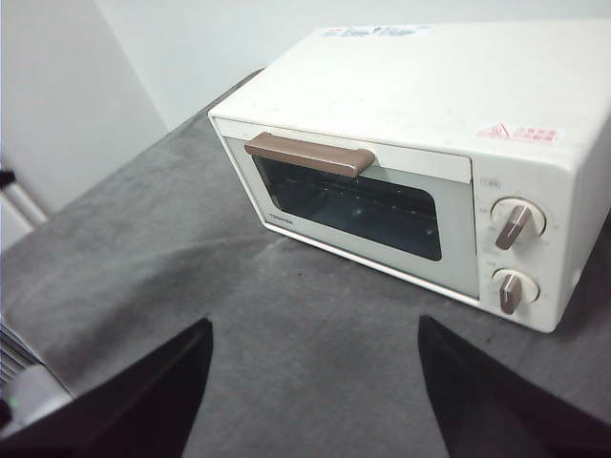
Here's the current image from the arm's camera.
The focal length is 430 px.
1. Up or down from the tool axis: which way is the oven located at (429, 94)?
Up
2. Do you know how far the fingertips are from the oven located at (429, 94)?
Roughly 11 in
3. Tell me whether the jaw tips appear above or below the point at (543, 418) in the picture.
Above
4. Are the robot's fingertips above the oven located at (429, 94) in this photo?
No
